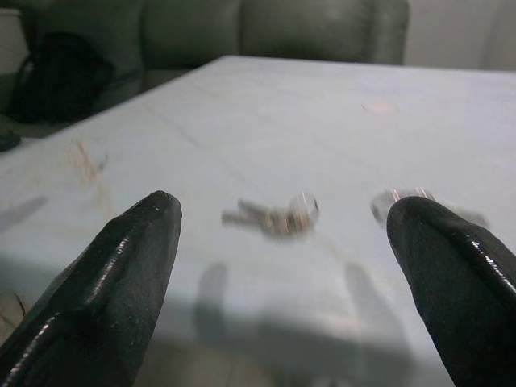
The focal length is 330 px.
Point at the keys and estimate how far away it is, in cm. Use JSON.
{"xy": [275, 217], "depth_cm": 24.7}
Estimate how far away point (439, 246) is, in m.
0.08
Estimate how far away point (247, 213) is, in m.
0.25
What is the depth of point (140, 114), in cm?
47.8
